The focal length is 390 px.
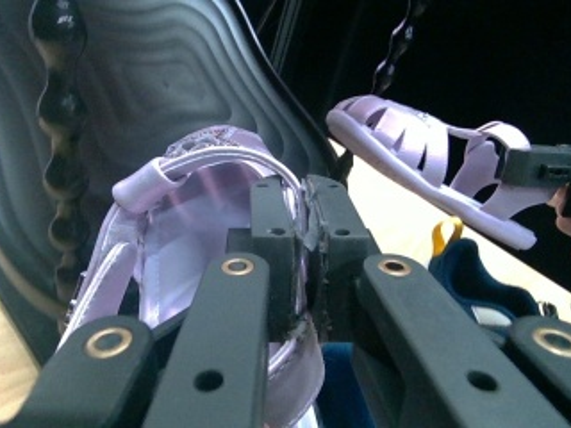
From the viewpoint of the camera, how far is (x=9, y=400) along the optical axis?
0.761ft

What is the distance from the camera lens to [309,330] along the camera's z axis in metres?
0.091

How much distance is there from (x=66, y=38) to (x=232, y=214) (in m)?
0.076

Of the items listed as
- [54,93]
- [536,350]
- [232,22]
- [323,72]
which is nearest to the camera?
[536,350]

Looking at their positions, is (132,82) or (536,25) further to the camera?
(536,25)

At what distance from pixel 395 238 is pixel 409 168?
271 mm

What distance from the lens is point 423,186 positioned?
10.05 inches

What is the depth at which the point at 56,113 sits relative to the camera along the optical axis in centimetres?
12.7

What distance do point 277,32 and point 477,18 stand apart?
647mm

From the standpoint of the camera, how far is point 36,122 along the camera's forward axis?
0.218 meters

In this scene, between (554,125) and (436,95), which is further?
(436,95)

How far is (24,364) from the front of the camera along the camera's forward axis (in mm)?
250

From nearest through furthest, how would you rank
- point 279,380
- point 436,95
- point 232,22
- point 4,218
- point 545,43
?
point 279,380
point 4,218
point 232,22
point 545,43
point 436,95

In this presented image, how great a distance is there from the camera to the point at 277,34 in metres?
1.396

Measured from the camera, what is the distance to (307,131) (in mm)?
372

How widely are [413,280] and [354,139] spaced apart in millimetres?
186

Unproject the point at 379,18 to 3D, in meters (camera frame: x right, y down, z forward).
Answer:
(0.309, -0.646, 1.284)

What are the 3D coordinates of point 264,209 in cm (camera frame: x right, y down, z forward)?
(-0.5, -0.1, 9.5)

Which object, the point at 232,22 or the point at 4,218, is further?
the point at 232,22

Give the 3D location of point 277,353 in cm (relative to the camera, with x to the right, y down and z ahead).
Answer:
(-0.2, 3.2, 8.8)

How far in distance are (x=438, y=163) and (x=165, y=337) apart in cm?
22.3

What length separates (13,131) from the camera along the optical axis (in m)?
0.208

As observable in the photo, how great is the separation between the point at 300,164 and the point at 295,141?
0.025m
